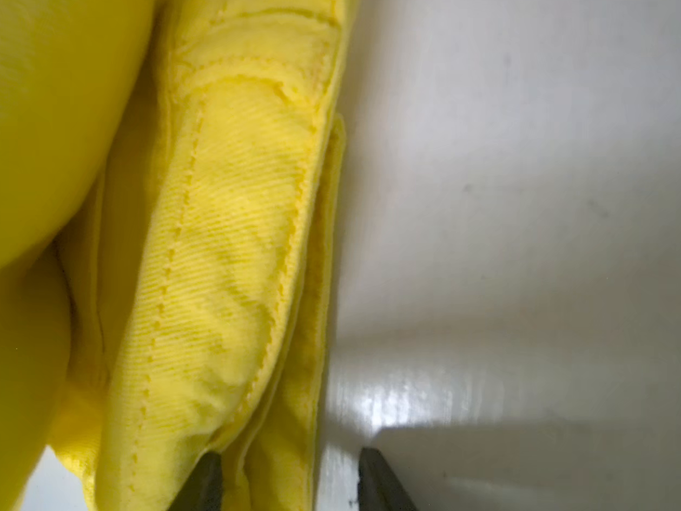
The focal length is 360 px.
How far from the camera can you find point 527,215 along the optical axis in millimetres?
76

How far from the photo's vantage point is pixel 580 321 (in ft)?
0.24

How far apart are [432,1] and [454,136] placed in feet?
0.09

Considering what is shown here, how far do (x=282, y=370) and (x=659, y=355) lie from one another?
0.08m

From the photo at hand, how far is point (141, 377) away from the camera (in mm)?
97

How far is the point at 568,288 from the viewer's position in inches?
2.91

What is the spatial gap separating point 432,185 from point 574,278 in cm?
3.0

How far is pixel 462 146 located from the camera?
79mm

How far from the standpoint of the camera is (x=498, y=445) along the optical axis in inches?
3.17

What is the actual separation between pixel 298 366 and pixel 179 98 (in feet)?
0.25

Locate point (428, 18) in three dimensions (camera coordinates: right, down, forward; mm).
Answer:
(17, -45, 79)

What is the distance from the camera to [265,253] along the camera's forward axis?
92 millimetres

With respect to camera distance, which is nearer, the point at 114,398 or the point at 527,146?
the point at 527,146

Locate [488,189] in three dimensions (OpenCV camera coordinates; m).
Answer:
(0.028, -0.012, 0.078)

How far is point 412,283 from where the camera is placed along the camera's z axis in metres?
0.09

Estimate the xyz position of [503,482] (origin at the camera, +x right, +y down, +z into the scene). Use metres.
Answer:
(0.033, 0.044, 0.080)

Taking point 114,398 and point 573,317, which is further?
point 114,398

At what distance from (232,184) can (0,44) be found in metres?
0.05

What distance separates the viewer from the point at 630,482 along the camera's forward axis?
0.234ft

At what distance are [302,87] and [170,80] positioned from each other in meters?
0.04

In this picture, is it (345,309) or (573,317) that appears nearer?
(573,317)
